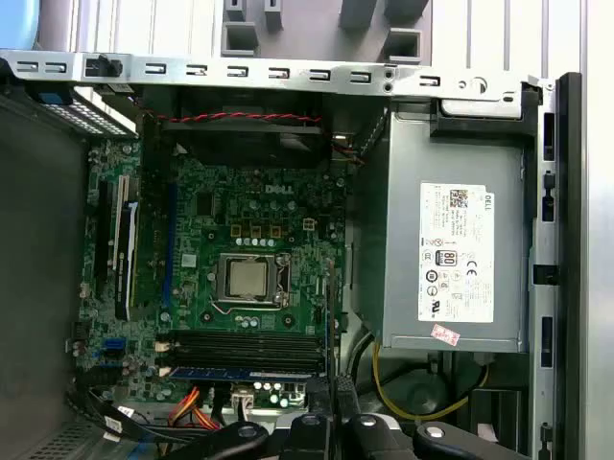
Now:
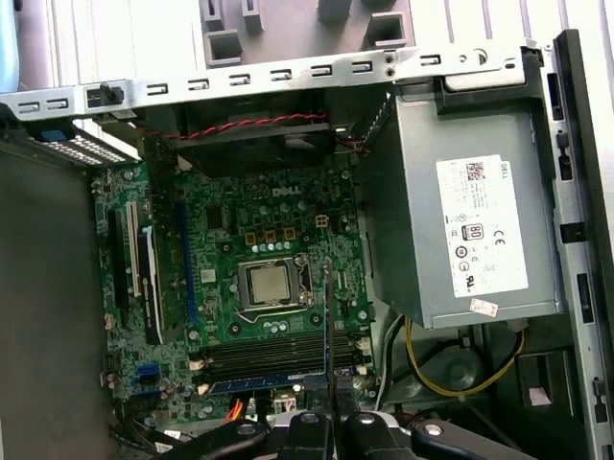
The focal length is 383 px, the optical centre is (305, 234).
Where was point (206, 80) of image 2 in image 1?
[205, 67]
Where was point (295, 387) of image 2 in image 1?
[256, 384]
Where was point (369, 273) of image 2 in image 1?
[349, 284]
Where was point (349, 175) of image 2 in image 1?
[344, 184]
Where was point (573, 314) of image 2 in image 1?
[532, 356]
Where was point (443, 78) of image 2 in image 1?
[440, 100]
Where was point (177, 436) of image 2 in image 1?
[130, 414]
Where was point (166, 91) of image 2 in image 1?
[164, 71]
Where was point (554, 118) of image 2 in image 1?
[545, 158]
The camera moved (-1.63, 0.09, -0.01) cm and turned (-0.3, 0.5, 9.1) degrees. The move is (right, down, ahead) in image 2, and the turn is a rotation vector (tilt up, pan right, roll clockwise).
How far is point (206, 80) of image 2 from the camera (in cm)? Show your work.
Match in image 1: (205, 67)
Lens distortion: small
Corrected for the turn = (205, 67) rotated by (0.3, -0.5, -9.1) degrees = (176, 82)
Parallax in x = 176 - 206 = -30 px
Pixels from centre = 176 - 305 = -129 px
Depth = (focal length × move right - pixels from centre × move ahead) / parallax = (383 × (-1.63) - (-129) × (-0.01)) / (-30) = (-624.29 - 1.29) / (-30) = -625.58 / (-30) = 20.9 cm
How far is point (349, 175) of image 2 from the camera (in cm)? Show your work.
Match in image 1: (344, 184)
Lens distortion: small
Corrected for the turn = (344, 184) rotated by (0.3, -0.5, -9.1) degrees = (332, 177)
Parallax in x = 332 - 349 = -17 px
Pixels from centre = 332 - 305 = 27 px
Depth = (focal length × move right - pixels from centre × move ahead) / parallax = (383 × (-1.63) - 27 × (-0.01)) / (-17) = (-624.29 - (-0.27)) / (-17) = -624.02 / (-17) = 36.7 cm
